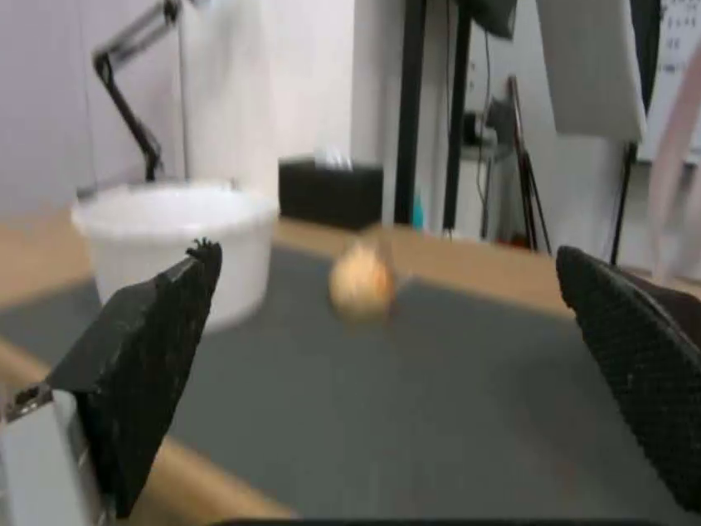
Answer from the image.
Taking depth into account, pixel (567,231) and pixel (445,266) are 2.586 metres apart.
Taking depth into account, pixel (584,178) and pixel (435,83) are 1.855 metres apart.
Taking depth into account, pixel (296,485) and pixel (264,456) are 0.036 metres apart.
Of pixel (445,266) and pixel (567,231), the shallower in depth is pixel (445,266).
